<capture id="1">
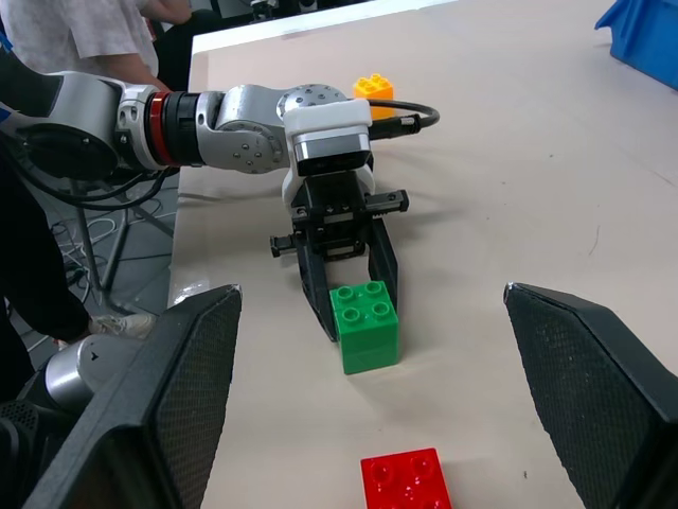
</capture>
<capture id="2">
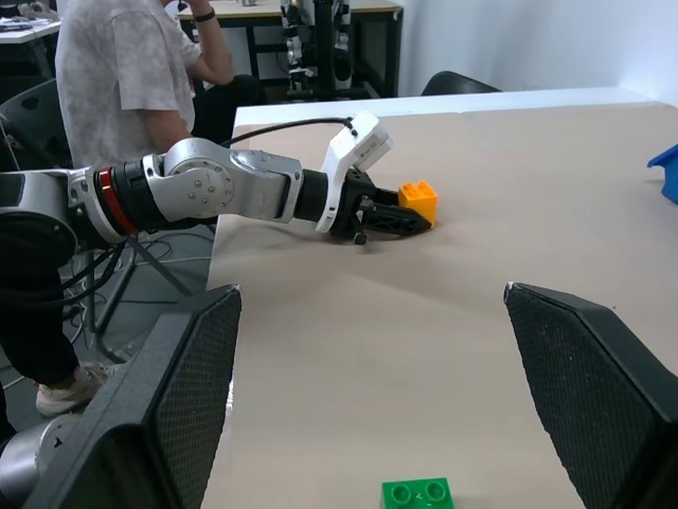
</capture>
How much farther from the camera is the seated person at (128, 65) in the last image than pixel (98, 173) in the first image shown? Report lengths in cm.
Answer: 56.0 centimetres
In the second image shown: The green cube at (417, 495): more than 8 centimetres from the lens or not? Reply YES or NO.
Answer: YES
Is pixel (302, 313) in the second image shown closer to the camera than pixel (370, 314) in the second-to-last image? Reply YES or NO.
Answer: NO
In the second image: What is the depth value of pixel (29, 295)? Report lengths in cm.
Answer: 35.5 centimetres
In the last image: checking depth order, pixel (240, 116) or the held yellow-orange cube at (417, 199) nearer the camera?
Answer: the held yellow-orange cube at (417, 199)
